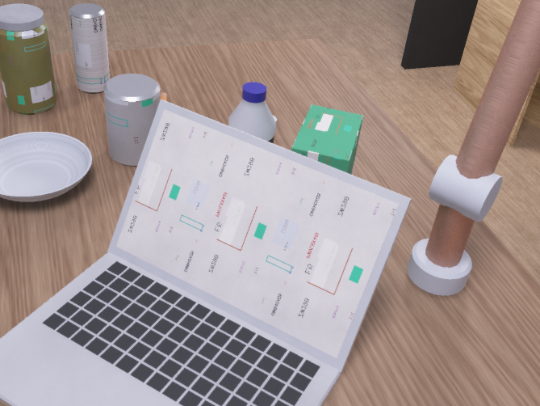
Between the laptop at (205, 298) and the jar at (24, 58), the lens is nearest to the laptop.
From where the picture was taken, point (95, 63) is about 1021mm away.
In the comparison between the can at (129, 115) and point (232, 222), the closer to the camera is point (232, 222).
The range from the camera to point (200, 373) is 628mm.
